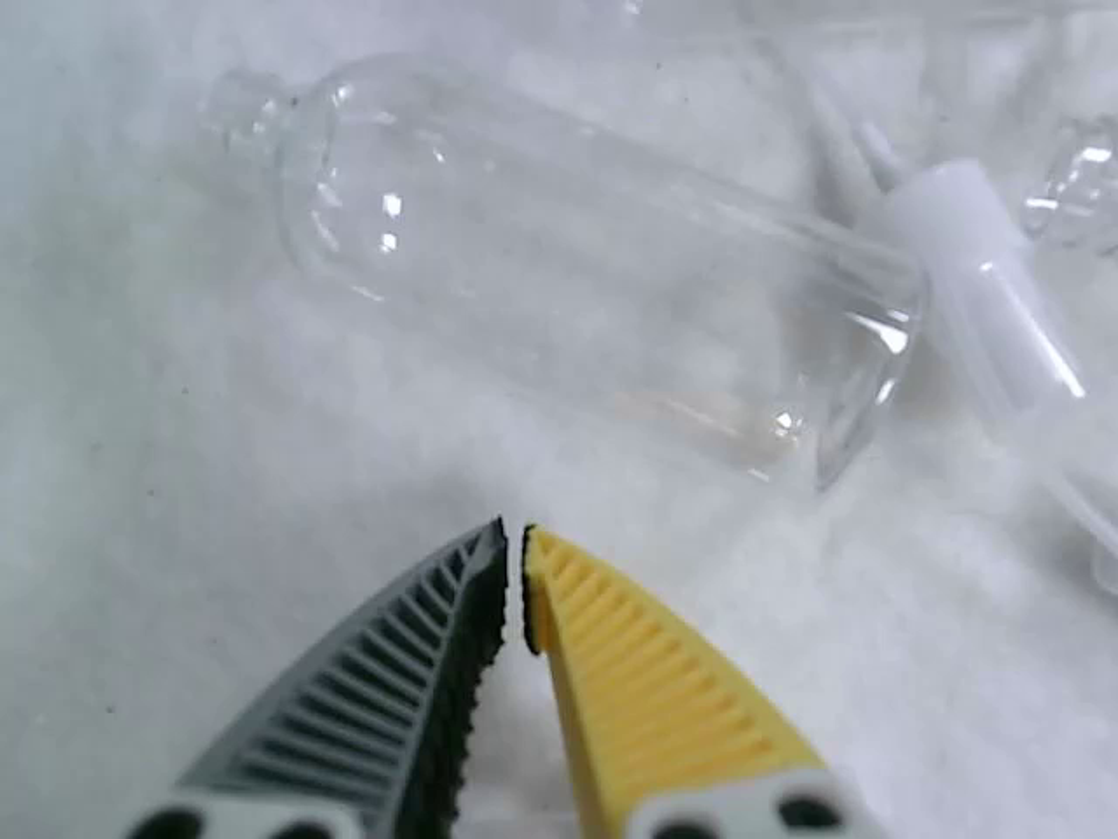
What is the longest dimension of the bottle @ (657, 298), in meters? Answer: 0.142 meters
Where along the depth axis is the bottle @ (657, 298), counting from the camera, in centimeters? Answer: 14.6 centimeters
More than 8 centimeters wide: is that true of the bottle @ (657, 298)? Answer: No
